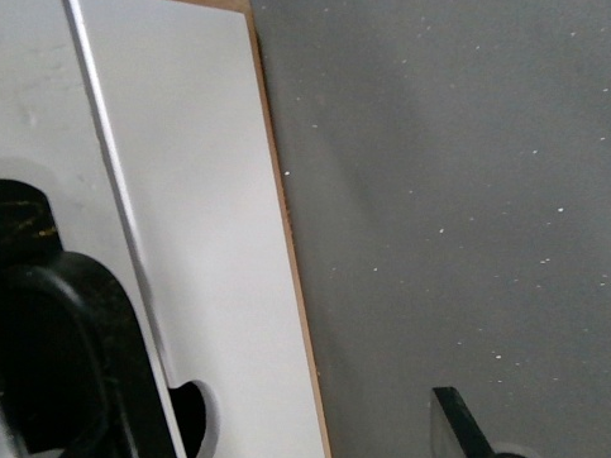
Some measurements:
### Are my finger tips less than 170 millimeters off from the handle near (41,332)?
yes

